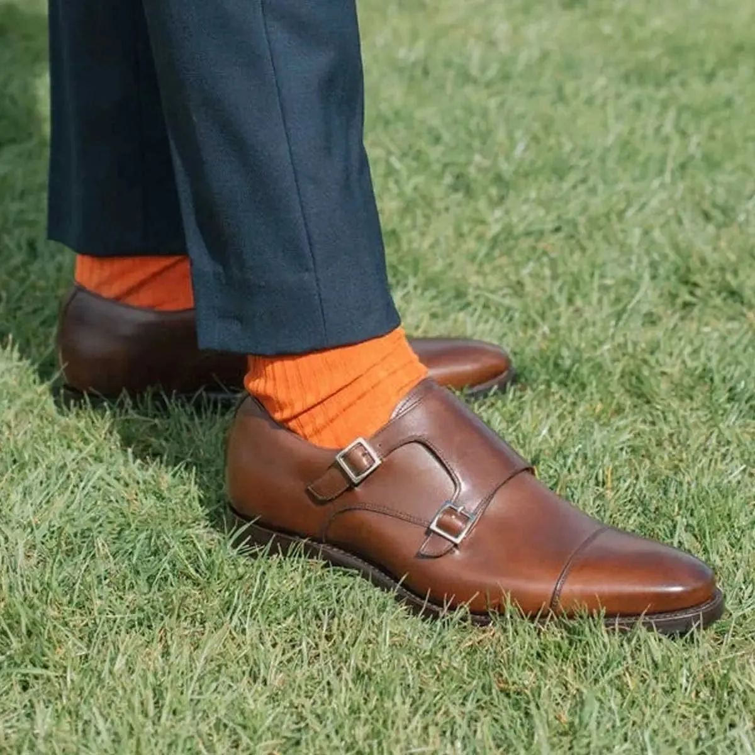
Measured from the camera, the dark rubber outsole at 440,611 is 108.6 cm away.
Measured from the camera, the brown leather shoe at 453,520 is 109.0 cm away.
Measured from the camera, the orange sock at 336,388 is 110.2 cm away.
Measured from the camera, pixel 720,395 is 135.5 cm away.
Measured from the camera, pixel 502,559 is 108.2 cm away.
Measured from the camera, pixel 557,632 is 106.0 cm away.
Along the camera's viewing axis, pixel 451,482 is 109.6 cm out.
